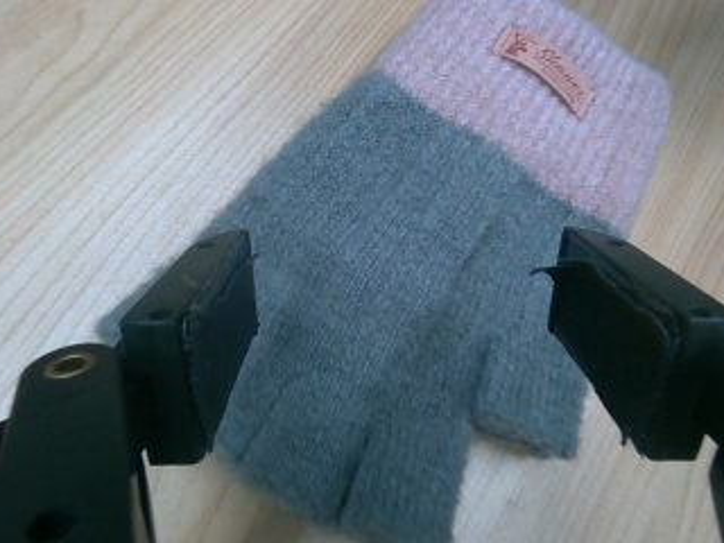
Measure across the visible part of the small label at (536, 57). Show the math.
Physical span: about 3.1 cm
Endpoints: (503, 32), (591, 99)
Apparent span = sqrt((591 - 503)^2 + (99 - 32)^2) = 111 px
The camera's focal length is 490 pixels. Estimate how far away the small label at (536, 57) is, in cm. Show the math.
Depth = focal length * physical span / apparent span = 490 * 3.1 / 111 = 13.7 cm
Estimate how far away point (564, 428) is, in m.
0.12
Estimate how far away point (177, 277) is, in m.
0.08
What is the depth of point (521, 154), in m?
0.13
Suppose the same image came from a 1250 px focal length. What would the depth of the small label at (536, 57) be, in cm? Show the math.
Depth = focal length * physical span / apparent span = 1250 * 3.1 / 111 = 34.9 cm
